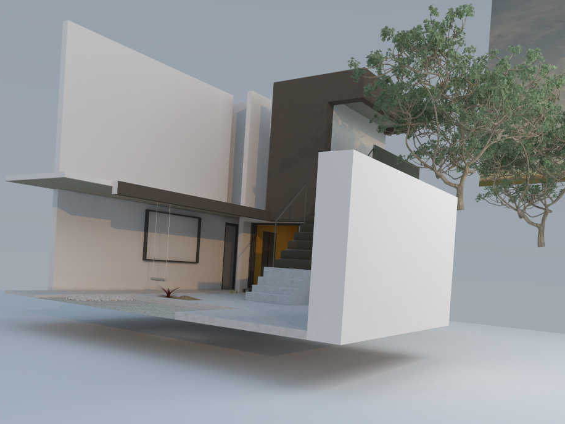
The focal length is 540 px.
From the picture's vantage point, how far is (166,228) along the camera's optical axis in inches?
566

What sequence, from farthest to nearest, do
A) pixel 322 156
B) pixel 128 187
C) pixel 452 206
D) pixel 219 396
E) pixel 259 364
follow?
pixel 128 187 > pixel 452 206 > pixel 259 364 > pixel 322 156 > pixel 219 396

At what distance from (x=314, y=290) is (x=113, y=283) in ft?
25.2

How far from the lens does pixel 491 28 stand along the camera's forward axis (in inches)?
970

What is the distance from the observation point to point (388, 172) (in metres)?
7.53

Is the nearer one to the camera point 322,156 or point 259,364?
point 322,156

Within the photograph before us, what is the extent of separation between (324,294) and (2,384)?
153 inches

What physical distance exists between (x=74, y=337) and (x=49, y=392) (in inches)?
159

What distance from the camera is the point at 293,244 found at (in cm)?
1263

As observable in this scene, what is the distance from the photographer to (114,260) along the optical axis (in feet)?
42.6

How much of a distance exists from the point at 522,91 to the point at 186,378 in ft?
26.3

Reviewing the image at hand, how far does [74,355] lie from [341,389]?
4078 millimetres

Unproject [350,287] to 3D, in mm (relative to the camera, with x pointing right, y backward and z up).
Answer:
(839, -6646, -923)

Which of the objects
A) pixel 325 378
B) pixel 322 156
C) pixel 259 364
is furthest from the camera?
pixel 259 364

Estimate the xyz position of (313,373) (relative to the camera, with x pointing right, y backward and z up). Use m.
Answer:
(0.46, -7.81, -2.36)

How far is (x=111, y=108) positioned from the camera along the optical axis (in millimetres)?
13044

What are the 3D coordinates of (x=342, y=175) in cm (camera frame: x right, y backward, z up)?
(72, -672, 44)

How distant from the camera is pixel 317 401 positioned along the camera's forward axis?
6.15 m

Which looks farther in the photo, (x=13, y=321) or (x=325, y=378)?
(x=13, y=321)

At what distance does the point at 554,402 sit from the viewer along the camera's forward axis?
687 cm

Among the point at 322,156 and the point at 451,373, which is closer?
the point at 322,156

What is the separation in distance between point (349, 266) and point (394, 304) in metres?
1.57

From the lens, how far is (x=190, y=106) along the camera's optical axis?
50.0 ft
